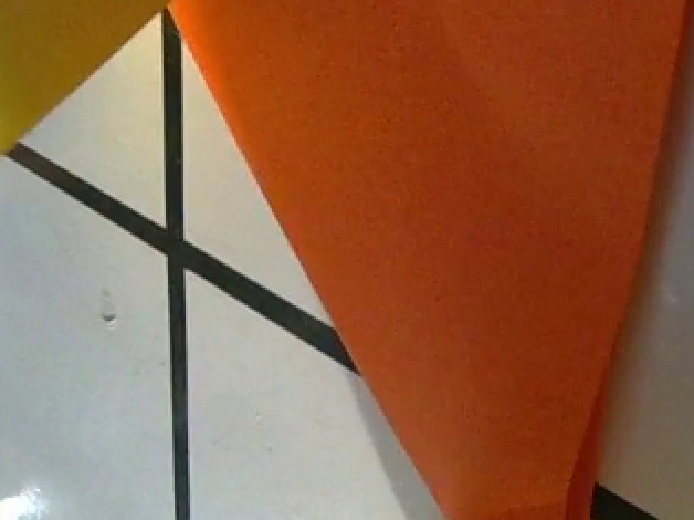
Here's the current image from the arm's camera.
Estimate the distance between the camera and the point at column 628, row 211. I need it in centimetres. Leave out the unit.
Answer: 6.6
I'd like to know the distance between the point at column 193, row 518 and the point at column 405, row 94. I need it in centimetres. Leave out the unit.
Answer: 8.4
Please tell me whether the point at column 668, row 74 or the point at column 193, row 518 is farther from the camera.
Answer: point at column 193, row 518
